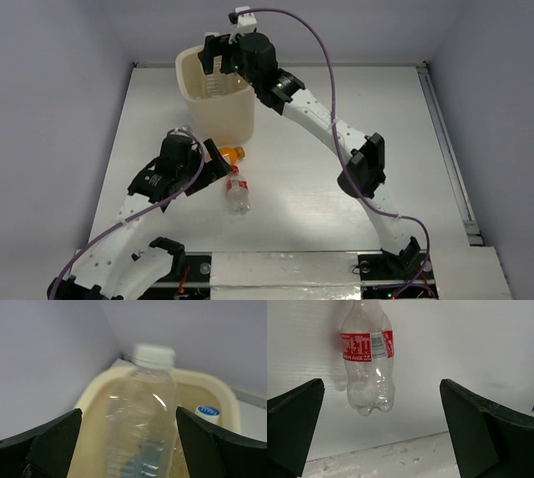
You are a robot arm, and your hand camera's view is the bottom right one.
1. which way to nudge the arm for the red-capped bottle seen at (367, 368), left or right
left
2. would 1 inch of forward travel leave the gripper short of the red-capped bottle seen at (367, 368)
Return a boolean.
true
